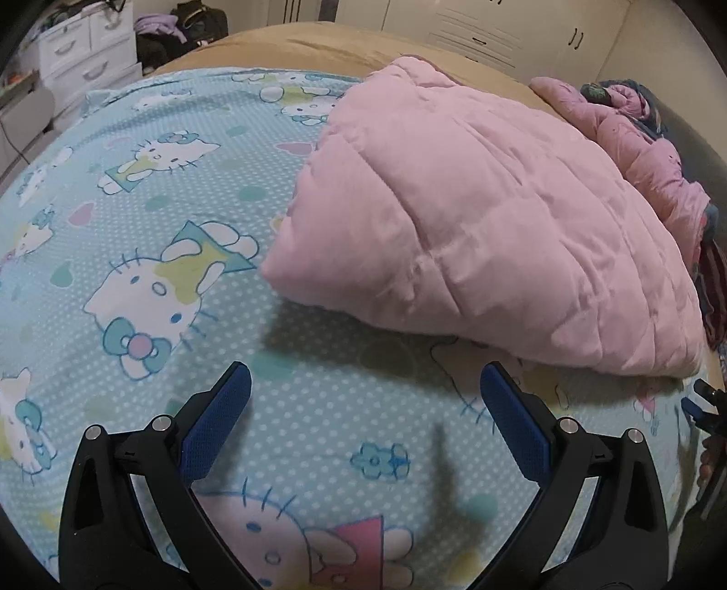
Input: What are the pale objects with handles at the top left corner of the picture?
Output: They are white drawers.
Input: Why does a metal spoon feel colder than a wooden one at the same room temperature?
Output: Metal conducts heat away from your hand faster than wood does.
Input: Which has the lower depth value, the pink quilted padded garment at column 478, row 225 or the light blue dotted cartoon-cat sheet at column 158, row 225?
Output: The pink quilted padded garment.
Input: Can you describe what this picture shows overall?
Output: A puffy pink quilted item lies on a bed covered with a light blue cartoon-cat sheet. Two black gripper fingers with blue pads reach in from the bottom of the view. More bunched-up fabric and pale cabinets are visible in the background.
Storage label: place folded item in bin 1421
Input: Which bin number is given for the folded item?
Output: Bin 1421
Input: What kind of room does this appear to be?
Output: It looks like a bedroom with pale cabinets and drawers.
